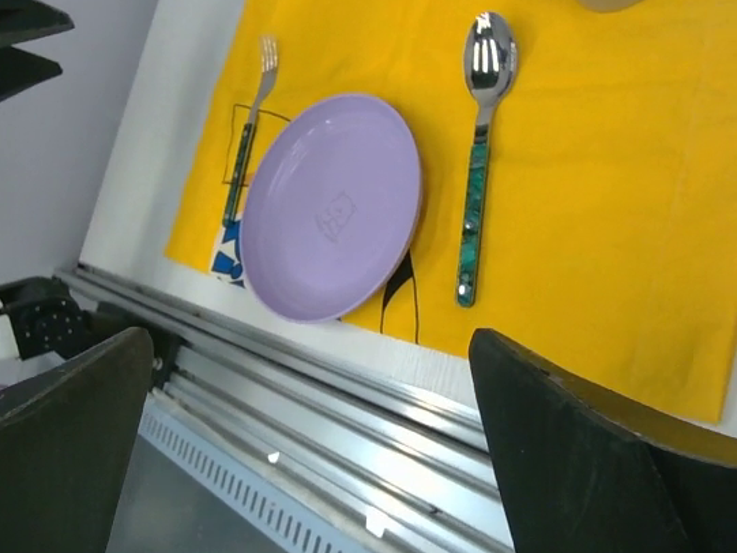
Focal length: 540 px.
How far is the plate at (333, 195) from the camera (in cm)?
44.7
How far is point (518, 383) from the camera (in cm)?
11.5
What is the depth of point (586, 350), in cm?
30.9
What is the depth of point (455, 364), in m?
0.36
